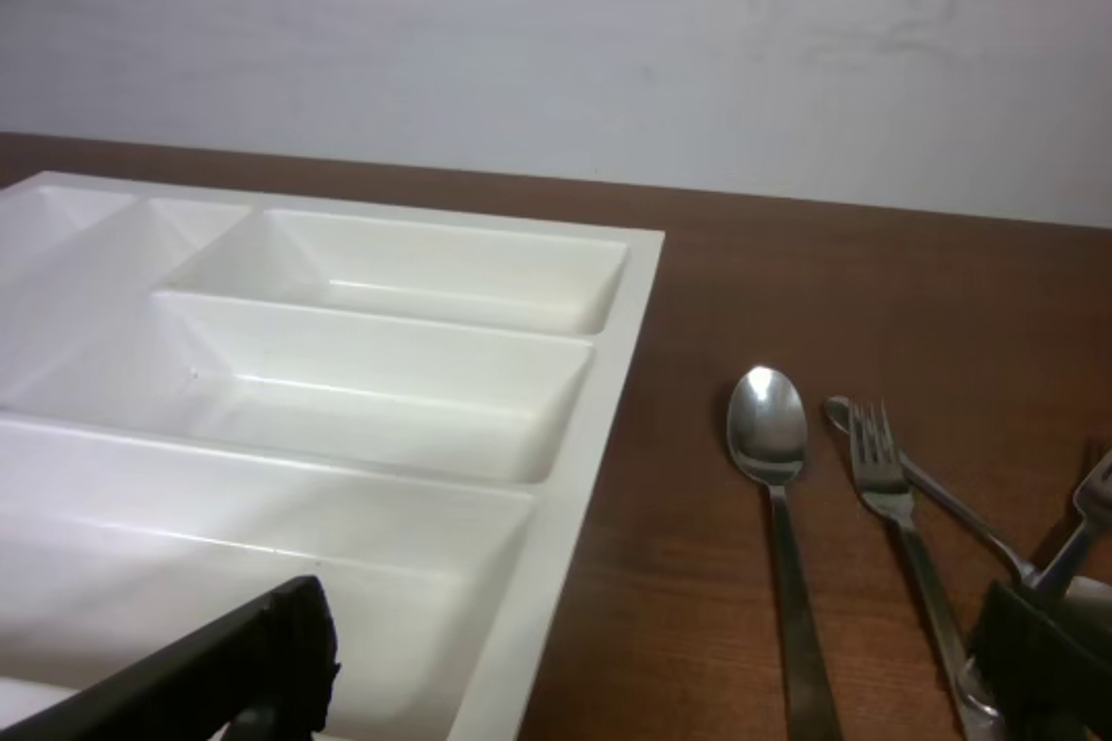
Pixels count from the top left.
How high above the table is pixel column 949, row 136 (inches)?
around 2.6 inches
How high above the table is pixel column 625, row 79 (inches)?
around 3.5 inches
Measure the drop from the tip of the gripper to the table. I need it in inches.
around 6.1 inches
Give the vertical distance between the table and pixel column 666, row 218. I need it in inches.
around 0.0 inches
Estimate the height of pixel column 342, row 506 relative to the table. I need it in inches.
around 1.2 inches
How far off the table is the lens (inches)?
around 9.5 inches
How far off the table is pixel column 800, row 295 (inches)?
around 0.0 inches
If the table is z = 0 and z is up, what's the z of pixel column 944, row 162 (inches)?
around 1.7 inches
